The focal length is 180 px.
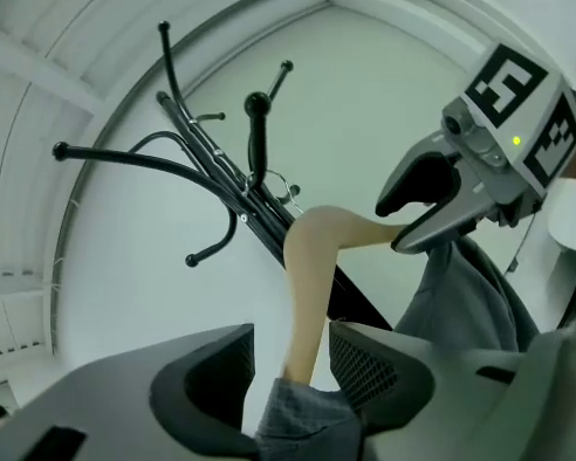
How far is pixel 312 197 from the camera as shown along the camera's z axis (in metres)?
0.722

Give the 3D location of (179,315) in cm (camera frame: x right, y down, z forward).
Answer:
(-46.3, 35.6, 63.9)

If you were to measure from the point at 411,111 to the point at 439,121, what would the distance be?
0.155 m

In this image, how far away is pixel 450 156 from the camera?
0.121 metres

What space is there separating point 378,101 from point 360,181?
0.464 meters

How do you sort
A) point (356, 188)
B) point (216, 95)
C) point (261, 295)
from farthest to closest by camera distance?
point (216, 95) > point (356, 188) > point (261, 295)

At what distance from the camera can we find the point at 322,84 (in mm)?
772

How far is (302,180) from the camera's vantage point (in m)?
0.738

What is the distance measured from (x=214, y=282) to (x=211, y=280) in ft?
0.057

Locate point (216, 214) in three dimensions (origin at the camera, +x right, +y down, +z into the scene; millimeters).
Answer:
(-267, -60, 630)

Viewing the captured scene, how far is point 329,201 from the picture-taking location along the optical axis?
705 millimetres

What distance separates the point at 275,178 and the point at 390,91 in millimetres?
756

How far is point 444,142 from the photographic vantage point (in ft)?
0.417

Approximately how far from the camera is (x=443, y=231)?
0.395 ft

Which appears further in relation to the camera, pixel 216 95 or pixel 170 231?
pixel 216 95

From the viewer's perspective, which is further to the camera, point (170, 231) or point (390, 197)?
point (170, 231)

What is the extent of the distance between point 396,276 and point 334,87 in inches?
37.62

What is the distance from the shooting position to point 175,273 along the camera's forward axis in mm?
659

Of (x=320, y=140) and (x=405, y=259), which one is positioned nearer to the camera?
(x=405, y=259)

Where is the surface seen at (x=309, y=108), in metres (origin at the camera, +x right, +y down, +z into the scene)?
(0.102, -0.604, 0.770)

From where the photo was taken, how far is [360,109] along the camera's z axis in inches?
28.20

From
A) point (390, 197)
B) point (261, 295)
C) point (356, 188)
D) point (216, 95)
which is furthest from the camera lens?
point (216, 95)

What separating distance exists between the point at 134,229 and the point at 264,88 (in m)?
1.032
